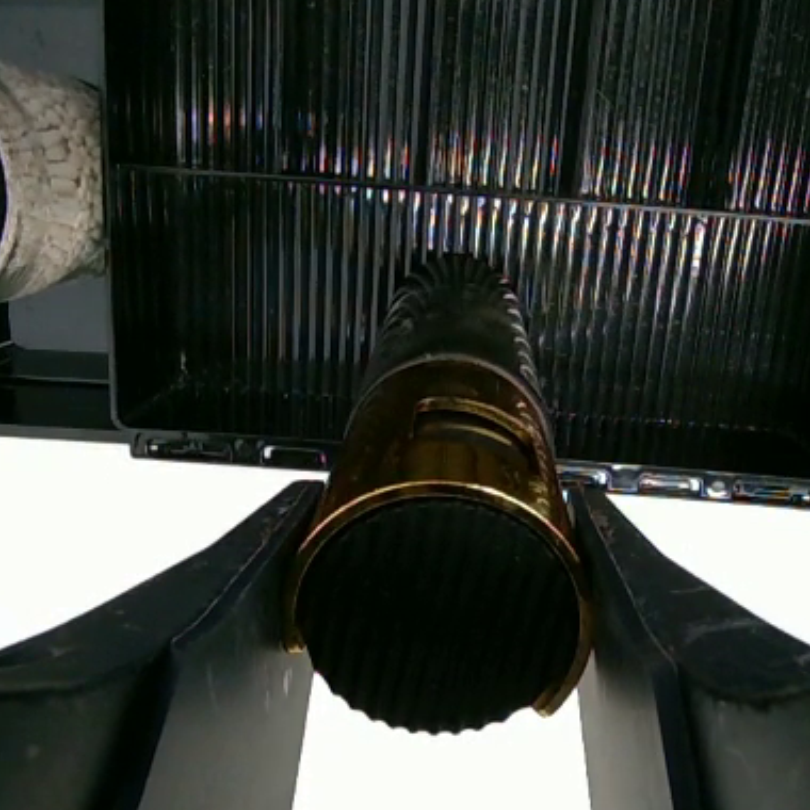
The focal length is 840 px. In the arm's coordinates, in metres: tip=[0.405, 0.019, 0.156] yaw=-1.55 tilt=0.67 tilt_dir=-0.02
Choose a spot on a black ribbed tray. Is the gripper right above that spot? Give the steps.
Black ribbed tray: at (644, 99)
Where the gripper would land: (448, 505)
Gap right in the image ≈ 0.059 m
Gap up in the image ≈ 0.086 m
Image right, in the arm's axes = (cos(yaw), sin(yaw)) = (cos(-1.55), sin(-1.55)) = (0.021, -1.000)
Image up, in the arm's axes = (-sin(yaw), cos(yaw)) = (1.000, 0.021)
Move = gap right * image right + gap up * image up = 0.059 * (0.021, -1.000) + 0.086 * (1.000, 0.021) = (0.087, -0.057) m
New position = tip + move = (0.405, 0.019) + (0.087, -0.057) = (0.492, -0.038) m
Distance to move = sqrt(0.087^2 + (-0.057)^2) = 0.104 m
Lined up (within 0.02 m)? 0.104 >= 0.02, so no
